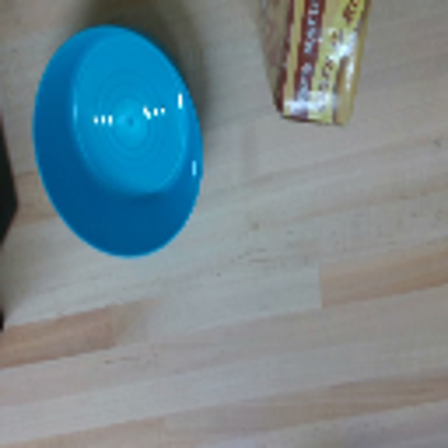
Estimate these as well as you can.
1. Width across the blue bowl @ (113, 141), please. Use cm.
Looks like 14.9 centimetres.
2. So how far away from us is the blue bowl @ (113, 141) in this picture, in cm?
The camera is 41.1 centimetres from the blue bowl @ (113, 141).
